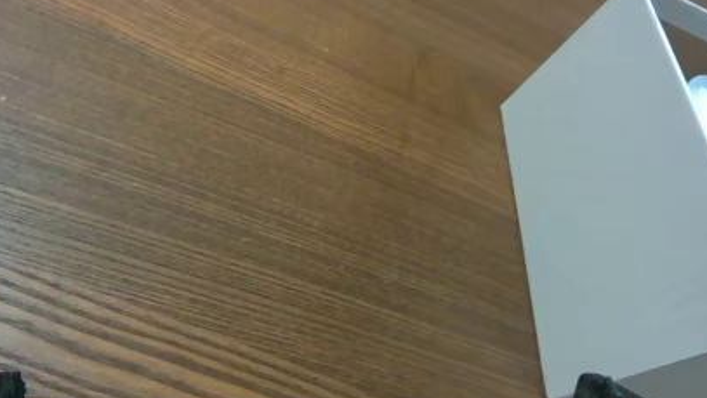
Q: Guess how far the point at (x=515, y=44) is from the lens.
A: approximately 16.4 in
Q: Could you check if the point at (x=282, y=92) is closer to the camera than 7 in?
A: no
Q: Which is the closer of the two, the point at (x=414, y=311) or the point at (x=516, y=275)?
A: the point at (x=414, y=311)
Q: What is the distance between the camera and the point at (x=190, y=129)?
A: approximately 9.7 in
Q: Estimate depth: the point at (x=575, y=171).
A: approximately 11.2 in
